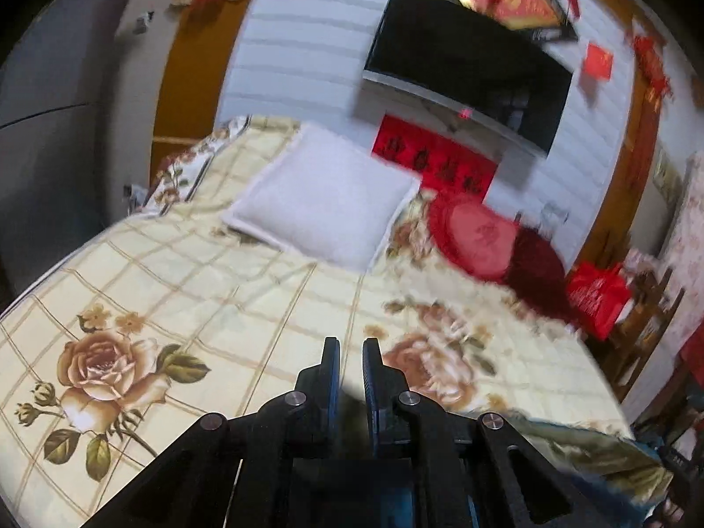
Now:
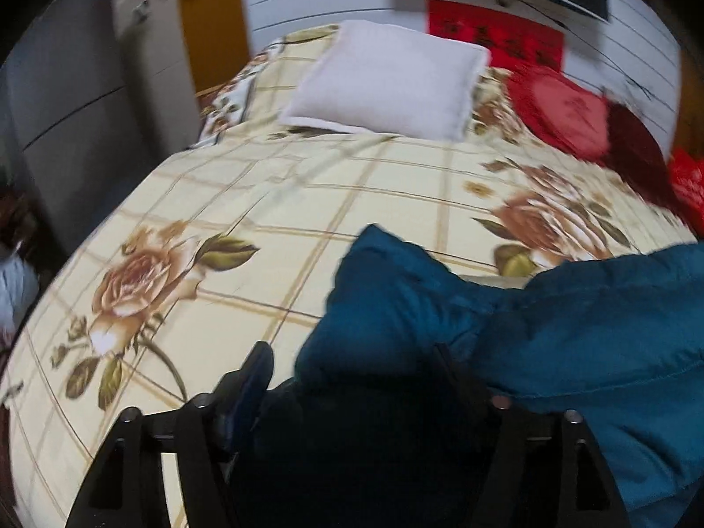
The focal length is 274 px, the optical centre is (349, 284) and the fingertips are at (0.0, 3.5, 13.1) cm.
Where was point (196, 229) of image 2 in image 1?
[153, 331]
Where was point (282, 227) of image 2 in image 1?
[226, 352]
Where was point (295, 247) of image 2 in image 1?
[238, 374]
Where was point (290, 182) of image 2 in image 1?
[233, 308]
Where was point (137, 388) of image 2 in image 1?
[128, 469]
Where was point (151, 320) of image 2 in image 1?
[130, 414]
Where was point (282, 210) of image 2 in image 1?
[227, 335]
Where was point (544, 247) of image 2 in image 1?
[416, 386]
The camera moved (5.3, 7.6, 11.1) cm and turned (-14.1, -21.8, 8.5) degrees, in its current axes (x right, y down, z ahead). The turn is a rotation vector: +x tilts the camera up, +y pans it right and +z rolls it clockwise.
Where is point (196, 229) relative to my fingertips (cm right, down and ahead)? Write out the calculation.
Same point in image 1: (153, 331)
Lens distortion: too large to triangulate
Estimated depth: about 29.4 cm
Right of the camera: about -18.7 cm
Down from the camera: about -6.7 cm
Offset = (right, down, depth) - fingertips = (-18.7, -6.7, 29.4) - (0.0, 3.5, 13.1) = (-18.7, -10.2, 16.3) cm
Is that point where the fingertips would close? no
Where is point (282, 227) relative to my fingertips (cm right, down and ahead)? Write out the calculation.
Same point in image 1: (226, 352)
Lens distortion: too large to triangulate
Estimated depth: about 27.8 cm
Right of the camera: about -7.0 cm
Down from the camera: about -6.0 cm
Offset = (right, down, depth) - fingertips = (-7.0, -6.0, 27.8) - (0.0, 3.5, 13.1) = (-7.0, -9.5, 14.7) cm
Is that point where the fingertips would close? no
